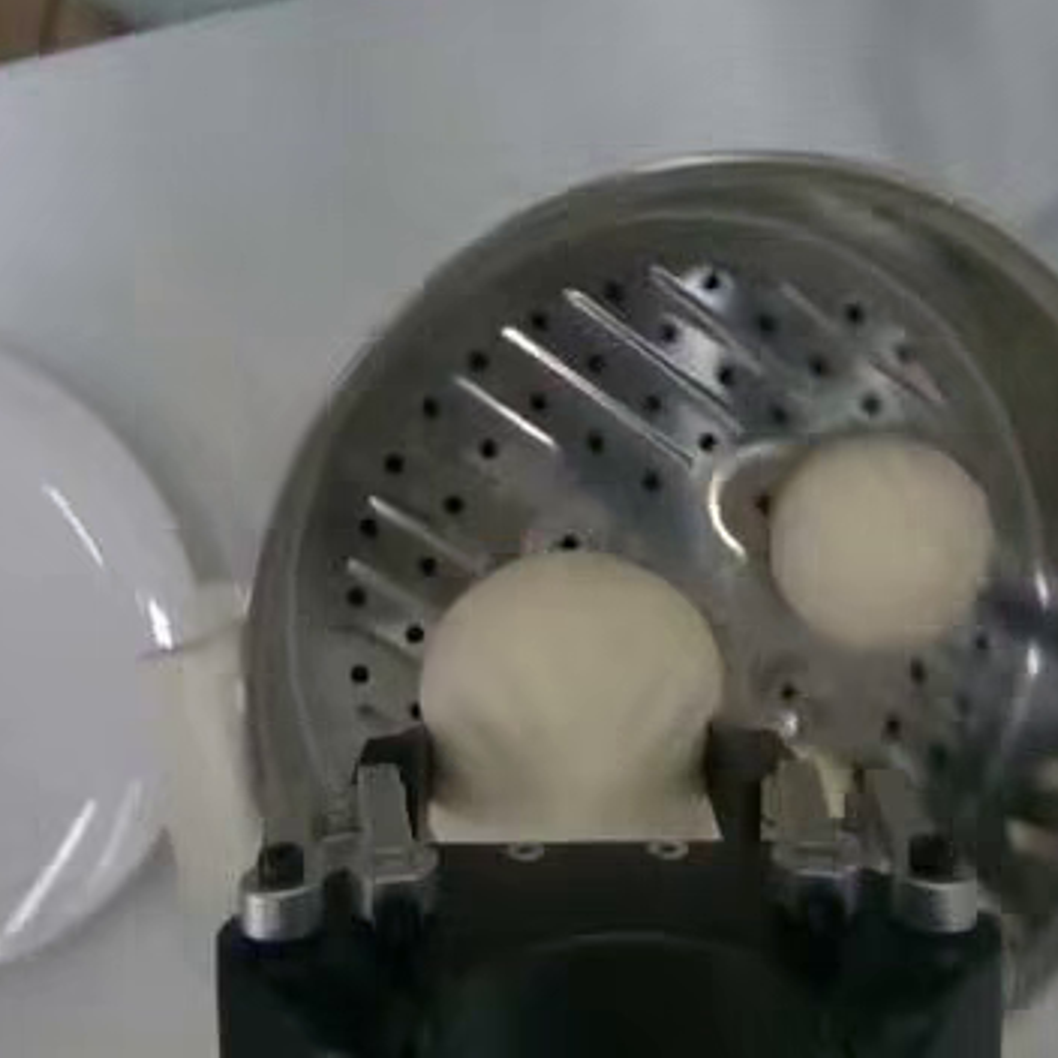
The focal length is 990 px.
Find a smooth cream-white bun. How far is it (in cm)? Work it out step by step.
Pixel: (885, 527)
Opposite edges: (770, 542), (990, 542)
Size in the image = 990 - 770 = 220 px
Actual size ≈ 7.3 cm
Depth = focal length × actual size / size in the image = 990 × 7.3 / 220 = 32.9 cm
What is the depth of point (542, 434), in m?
0.34
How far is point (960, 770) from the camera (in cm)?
38.5
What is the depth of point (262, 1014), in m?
0.13
